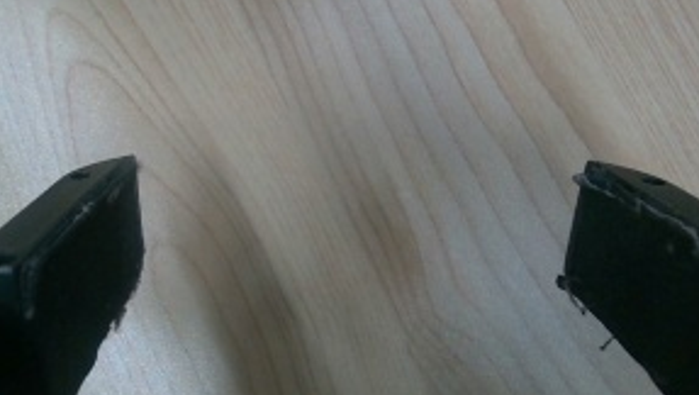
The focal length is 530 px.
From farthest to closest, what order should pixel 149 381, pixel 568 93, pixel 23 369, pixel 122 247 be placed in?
1. pixel 568 93
2. pixel 149 381
3. pixel 122 247
4. pixel 23 369

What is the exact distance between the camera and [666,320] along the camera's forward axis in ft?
0.26

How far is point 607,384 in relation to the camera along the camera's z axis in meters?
0.15

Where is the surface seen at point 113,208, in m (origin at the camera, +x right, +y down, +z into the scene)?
(-0.038, 0.002, 0.082)

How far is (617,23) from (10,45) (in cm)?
16.8

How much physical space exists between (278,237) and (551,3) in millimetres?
103

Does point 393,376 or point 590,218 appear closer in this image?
point 590,218

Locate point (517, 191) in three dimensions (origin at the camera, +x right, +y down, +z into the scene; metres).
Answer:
(0.045, -0.002, 0.148)

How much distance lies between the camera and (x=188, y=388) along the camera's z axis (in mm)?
127

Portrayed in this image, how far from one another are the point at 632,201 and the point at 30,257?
0.08 meters

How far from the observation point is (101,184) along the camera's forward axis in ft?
0.26

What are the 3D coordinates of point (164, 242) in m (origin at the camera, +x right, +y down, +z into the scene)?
(-0.046, 0.011, 0.129)

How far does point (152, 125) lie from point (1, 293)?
0.08 m

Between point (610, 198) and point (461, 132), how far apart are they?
61 mm

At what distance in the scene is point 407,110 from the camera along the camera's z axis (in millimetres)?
144

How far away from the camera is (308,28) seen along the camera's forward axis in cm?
14.1

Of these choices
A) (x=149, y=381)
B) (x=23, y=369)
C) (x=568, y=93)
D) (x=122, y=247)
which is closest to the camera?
(x=23, y=369)

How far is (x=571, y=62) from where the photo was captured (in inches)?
6.07

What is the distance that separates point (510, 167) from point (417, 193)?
2.7cm

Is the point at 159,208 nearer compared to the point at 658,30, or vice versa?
the point at 159,208

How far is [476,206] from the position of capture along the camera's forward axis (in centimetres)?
14.5

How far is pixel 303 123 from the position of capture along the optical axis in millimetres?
139

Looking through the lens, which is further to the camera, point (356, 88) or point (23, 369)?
point (356, 88)
